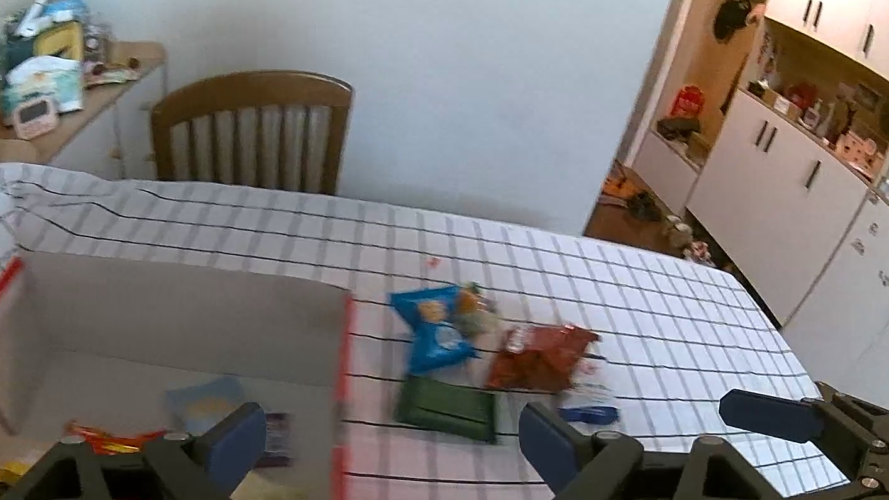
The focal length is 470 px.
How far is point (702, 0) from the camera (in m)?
2.01
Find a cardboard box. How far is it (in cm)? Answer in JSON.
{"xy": [85, 339], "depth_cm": 34.1}
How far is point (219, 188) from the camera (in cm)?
58.2
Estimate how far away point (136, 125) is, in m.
0.88
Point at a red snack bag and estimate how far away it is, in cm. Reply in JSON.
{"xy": [539, 359], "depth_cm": 37.9}
